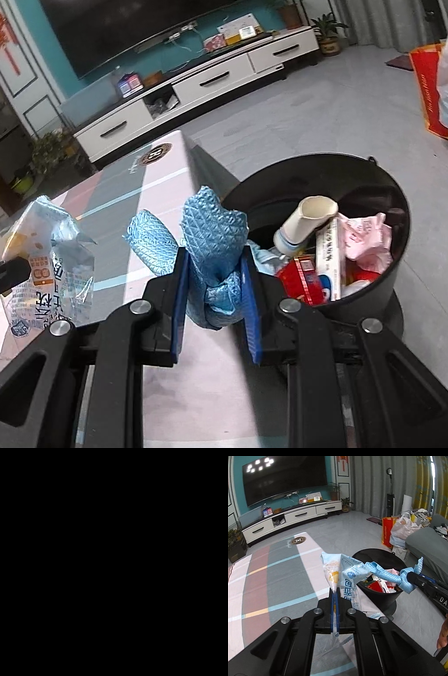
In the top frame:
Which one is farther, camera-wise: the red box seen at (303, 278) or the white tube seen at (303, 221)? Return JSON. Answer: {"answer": "white tube"}
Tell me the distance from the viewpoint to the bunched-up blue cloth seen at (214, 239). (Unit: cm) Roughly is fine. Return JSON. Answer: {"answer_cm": 10}
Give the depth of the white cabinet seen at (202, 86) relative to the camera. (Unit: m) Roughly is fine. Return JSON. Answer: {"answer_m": 1.90}
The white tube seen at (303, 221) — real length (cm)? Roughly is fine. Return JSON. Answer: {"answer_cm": 10}
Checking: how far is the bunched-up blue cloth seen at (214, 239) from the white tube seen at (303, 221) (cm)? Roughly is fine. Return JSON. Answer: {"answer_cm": 24}
